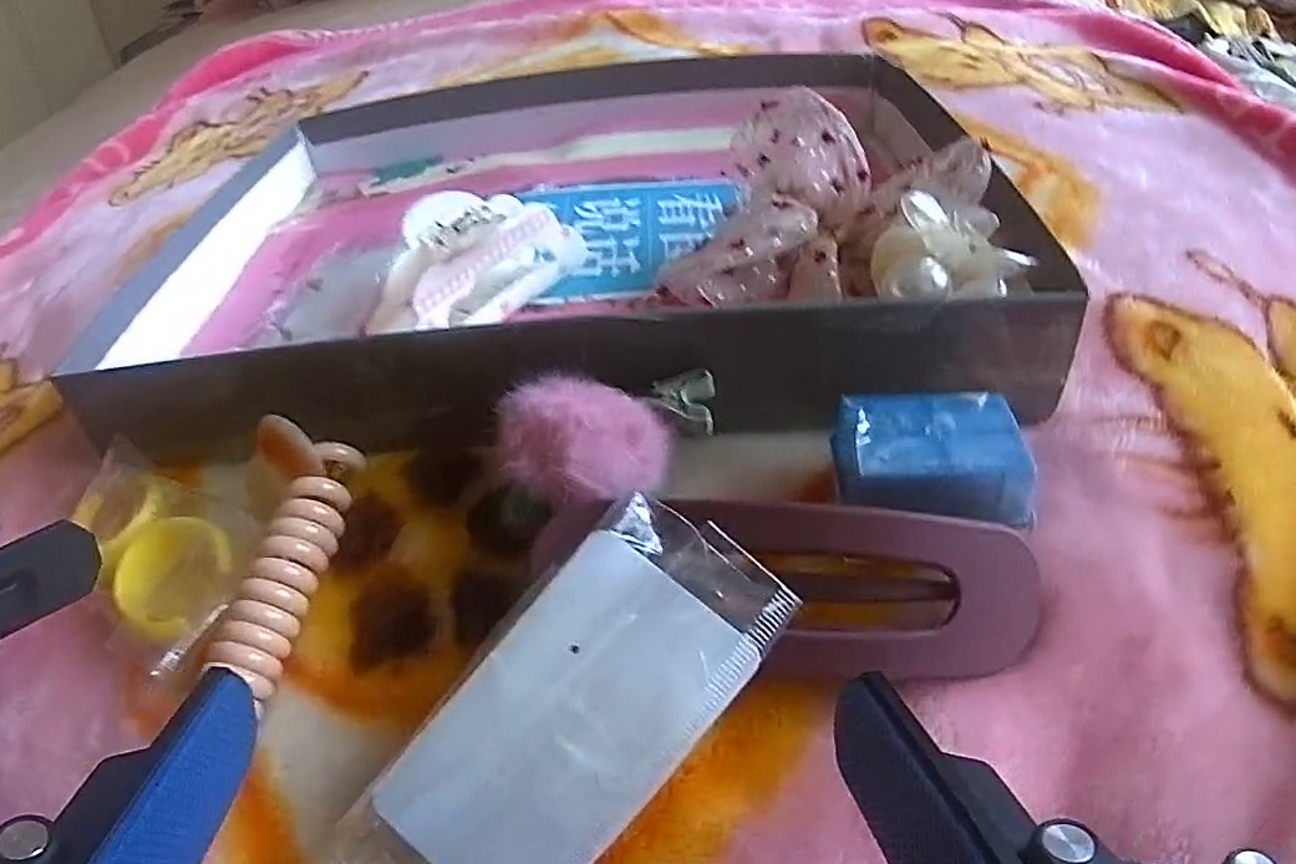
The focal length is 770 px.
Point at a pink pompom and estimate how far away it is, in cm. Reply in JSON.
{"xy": [575, 440], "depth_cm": 16.0}
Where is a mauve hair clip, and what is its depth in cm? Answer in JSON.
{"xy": [984, 575], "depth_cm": 13.2}
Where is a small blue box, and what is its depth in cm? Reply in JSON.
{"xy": [914, 451], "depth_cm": 14.5}
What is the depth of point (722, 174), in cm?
29.9
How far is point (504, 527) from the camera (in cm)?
18.1
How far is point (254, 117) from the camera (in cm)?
54.7
